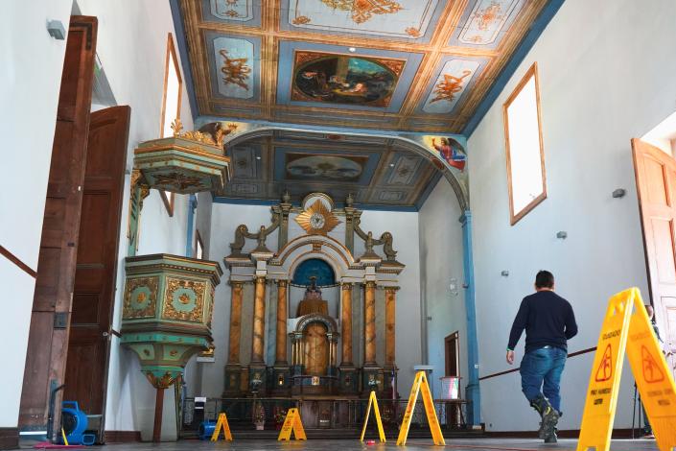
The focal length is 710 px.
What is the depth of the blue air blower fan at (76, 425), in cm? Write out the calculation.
Endpoints: (75, 401), (75, 444)
True size ≈ 32.8 cm
Size in pixels = 444 - 401 = 43 px
Distance = focal length · true size / size in pixels = 710 · 32.8 / 43 = 541.6 cm
